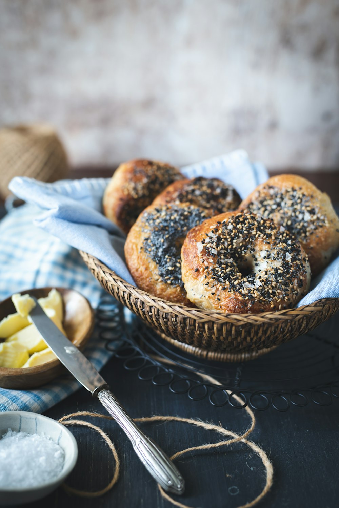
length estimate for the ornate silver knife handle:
0.083 meters
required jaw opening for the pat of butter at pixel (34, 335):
0.027 meters
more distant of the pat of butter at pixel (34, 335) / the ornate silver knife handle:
the pat of butter
